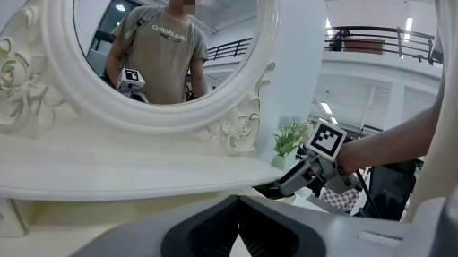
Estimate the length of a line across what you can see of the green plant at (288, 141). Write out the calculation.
True span ~ 14.0 cm
Endpoints: (283, 156), (296, 118)
Apparent span = sqrt((296 - 283)**2 + (156 - 118)**2) = 40 px
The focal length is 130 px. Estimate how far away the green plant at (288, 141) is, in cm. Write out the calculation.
Depth = focal length * true span / apparent span = 130 * 14.0 / 40 = 45.5 cm
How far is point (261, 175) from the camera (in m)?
0.33
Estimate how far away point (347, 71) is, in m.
2.17
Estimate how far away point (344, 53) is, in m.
2.13
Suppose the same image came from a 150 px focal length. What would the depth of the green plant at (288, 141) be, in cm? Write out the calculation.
Depth = focal length * true span / apparent span = 150 * 14.0 / 40 = 52.5 cm
